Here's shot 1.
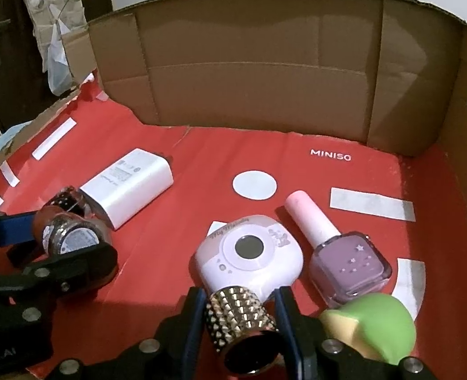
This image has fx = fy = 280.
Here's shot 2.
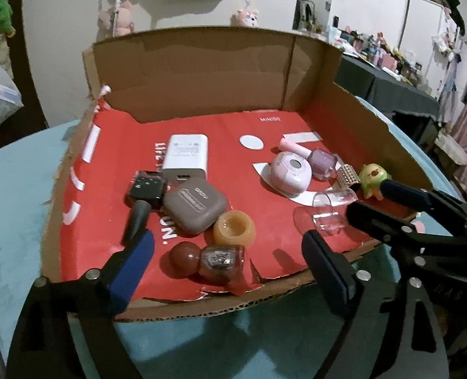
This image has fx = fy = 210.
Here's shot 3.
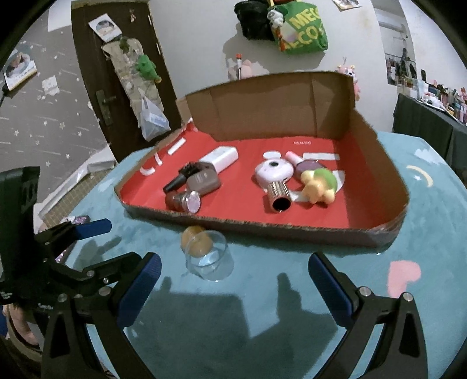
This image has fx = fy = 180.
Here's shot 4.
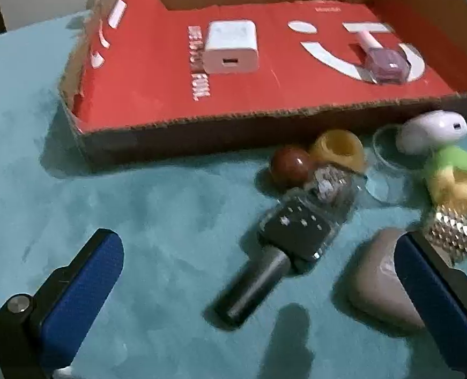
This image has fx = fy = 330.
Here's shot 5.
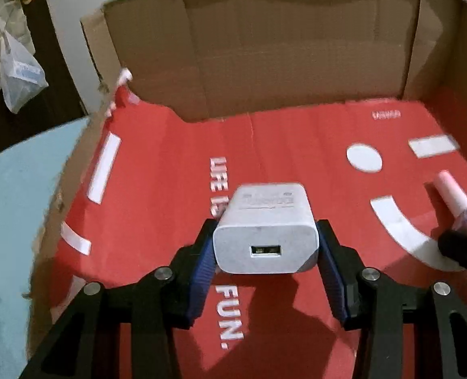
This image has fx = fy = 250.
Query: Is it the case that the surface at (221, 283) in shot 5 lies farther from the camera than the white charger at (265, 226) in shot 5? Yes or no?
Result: yes
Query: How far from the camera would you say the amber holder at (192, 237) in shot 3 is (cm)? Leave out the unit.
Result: 16.7
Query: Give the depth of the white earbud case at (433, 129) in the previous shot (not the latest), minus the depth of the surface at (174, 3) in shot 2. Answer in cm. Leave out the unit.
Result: -56.6
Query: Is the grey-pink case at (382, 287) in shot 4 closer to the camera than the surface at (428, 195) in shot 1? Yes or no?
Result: yes
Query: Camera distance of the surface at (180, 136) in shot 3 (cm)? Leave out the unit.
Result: 36.0
